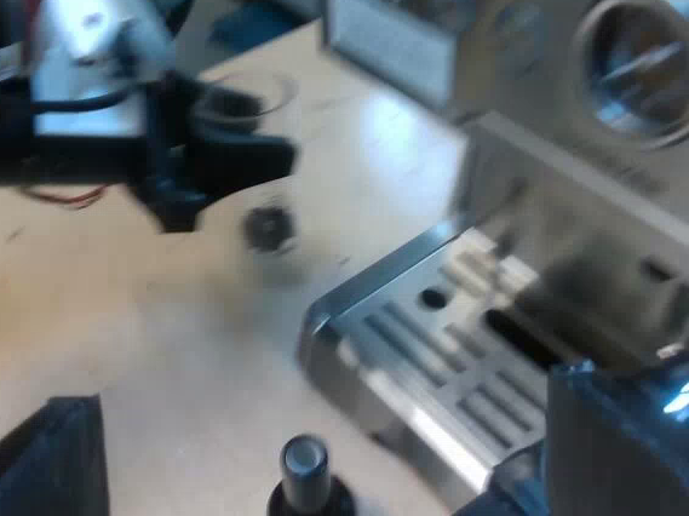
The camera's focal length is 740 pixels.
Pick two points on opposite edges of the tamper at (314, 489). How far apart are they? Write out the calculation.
Actual span: about 4.1 cm
Edges: (274, 489), (346, 489)
Span in the image = 346 - 274 = 72 px
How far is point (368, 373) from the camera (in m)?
0.425
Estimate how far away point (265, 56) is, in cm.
76.7
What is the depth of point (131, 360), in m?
0.509
